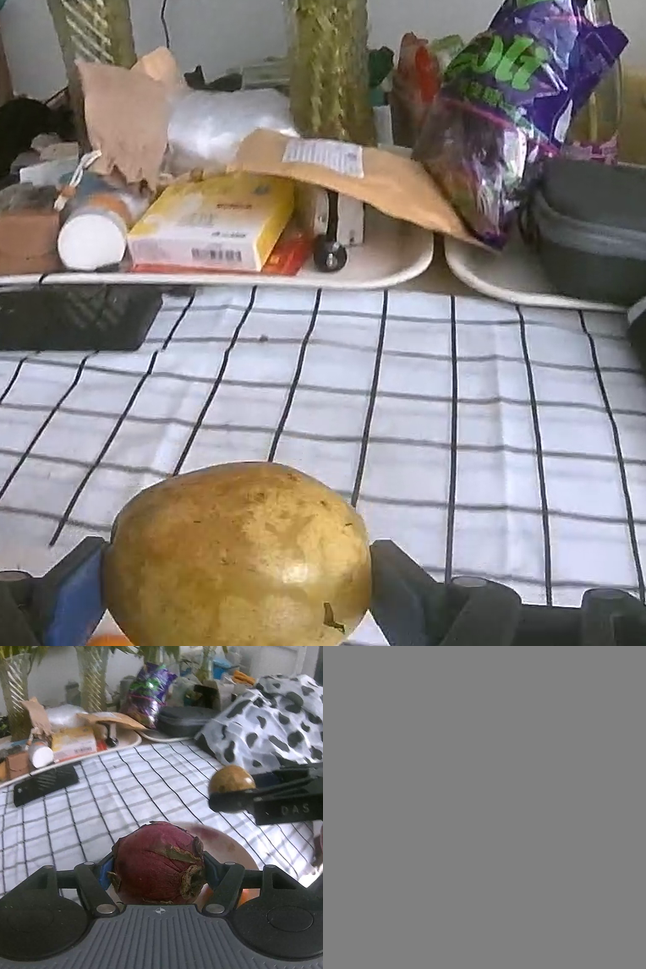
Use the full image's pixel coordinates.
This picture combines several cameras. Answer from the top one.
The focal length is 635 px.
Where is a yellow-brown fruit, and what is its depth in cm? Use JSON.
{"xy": [240, 572], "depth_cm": 11.3}
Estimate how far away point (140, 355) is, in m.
0.41
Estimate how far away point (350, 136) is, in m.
0.52
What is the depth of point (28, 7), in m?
0.97
